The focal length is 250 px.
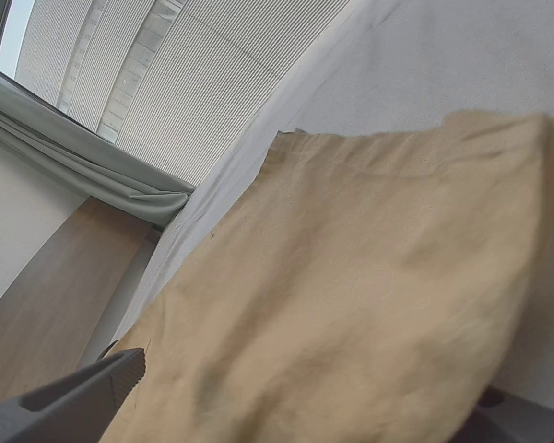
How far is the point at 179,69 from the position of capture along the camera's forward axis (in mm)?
962

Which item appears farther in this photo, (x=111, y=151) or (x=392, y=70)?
(x=111, y=151)

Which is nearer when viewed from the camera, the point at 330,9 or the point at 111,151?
the point at 330,9

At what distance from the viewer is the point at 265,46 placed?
0.926 m

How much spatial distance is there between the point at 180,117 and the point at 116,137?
38.2 centimetres

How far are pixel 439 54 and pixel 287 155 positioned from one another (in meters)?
0.150

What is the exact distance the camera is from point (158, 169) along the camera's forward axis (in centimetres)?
114.7

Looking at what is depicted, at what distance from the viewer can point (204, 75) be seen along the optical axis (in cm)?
98.4

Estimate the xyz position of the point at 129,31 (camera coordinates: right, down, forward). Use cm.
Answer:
(-64.9, -86.5, 83.9)

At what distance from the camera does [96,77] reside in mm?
935

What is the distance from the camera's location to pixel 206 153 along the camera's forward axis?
118.0 cm

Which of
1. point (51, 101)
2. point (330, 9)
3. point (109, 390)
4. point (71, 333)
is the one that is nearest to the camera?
point (109, 390)

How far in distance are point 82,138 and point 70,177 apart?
20.9 centimetres

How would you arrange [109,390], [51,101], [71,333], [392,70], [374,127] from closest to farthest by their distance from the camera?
[109,390]
[374,127]
[392,70]
[71,333]
[51,101]

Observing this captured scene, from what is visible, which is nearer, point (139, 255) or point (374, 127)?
point (374, 127)

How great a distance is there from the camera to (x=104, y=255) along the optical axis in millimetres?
1002

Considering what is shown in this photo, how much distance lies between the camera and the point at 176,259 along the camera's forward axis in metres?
0.491

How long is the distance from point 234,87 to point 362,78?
97.1 centimetres

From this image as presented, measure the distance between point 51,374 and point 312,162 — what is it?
40.95 inches

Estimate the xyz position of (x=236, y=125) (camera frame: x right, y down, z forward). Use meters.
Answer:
(-0.186, -0.451, 1.111)

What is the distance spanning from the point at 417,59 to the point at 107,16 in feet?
4.449

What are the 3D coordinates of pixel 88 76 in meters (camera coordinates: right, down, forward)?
(-0.920, -0.733, 0.926)

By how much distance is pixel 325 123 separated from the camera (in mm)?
220
